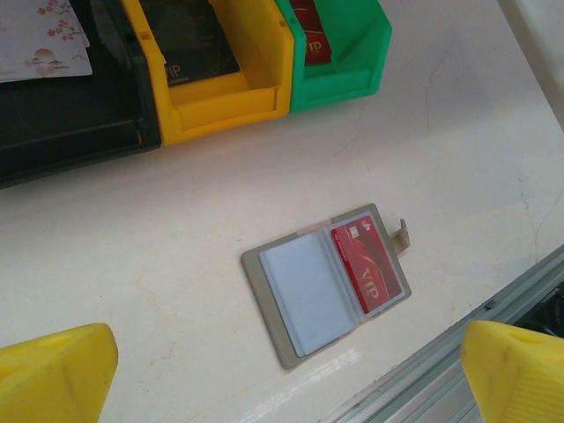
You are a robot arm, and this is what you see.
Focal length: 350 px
Prompt: Is the card holder at (320,281) or the red VIP credit card at (376,285) the larger object in real life?
Response: The card holder

Prompt: quick one: does the red VIP credit card at (376,285) move right or left to get to the white card at (41,44)?
Response: Left

Prompt: For moving the white card at (41,44) to the red VIP credit card at (376,285), state the direction in the image: up or down.
Response: Down

Prompt: Compared with the card holder at (320,281), is the white card at (41,44) on the right or the left in the picture?
Response: Left

Prompt: To place the card holder at (320,281) at the white card at (41,44), would a person move it down or up in the picture?
Response: Up

